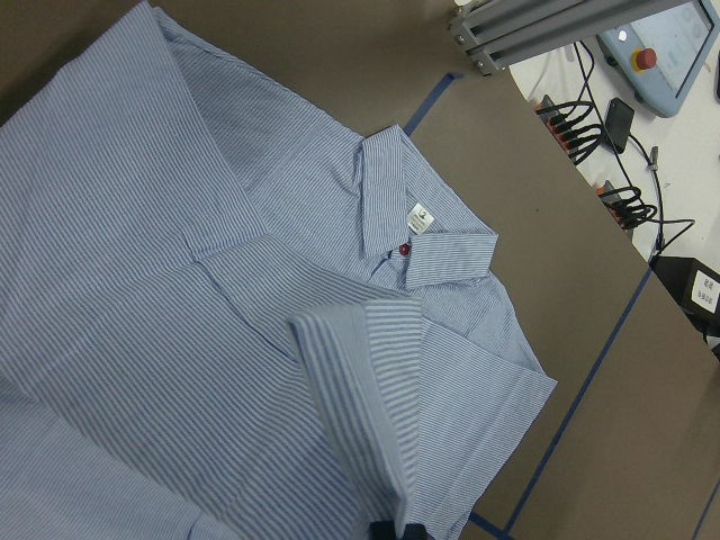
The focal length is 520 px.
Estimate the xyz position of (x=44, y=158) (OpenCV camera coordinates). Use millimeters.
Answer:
(-214, -78, 354)

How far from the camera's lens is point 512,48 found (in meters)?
0.487

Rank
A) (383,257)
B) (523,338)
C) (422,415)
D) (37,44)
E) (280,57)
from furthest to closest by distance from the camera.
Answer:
(523,338), (422,415), (383,257), (280,57), (37,44)

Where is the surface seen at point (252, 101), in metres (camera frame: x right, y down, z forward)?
(-0.088, -0.140, 0.428)

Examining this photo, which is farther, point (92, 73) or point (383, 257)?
point (383, 257)

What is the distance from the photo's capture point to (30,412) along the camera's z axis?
368mm

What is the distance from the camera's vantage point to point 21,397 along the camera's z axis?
1.198 feet

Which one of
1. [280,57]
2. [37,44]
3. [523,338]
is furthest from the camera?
[523,338]

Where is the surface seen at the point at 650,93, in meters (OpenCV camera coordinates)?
(0.443, -0.273, 0.795)

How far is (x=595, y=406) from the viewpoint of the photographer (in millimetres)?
675

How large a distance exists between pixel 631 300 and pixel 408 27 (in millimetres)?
460

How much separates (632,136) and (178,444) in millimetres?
821

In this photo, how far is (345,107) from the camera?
1.545 feet

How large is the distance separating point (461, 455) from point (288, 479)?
1.234 feet

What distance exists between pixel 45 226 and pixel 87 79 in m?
0.109

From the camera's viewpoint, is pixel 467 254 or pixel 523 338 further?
pixel 523 338

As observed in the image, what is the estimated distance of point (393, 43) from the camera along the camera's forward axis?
1.605ft

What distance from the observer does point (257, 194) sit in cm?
43.2

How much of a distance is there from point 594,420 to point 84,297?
2.001 ft

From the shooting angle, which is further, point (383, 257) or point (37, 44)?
point (383, 257)

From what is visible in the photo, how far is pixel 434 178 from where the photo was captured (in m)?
0.520

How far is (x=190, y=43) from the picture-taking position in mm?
402

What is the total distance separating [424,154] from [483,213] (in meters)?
0.096
